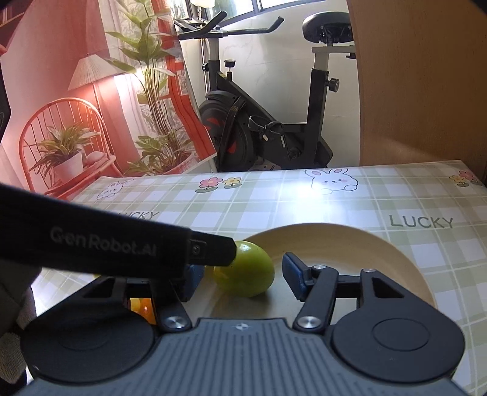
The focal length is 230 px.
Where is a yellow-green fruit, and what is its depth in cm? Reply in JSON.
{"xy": [249, 275], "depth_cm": 16.3}
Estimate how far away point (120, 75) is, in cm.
79.2
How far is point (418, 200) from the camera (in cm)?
23.6
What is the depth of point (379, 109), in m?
0.381
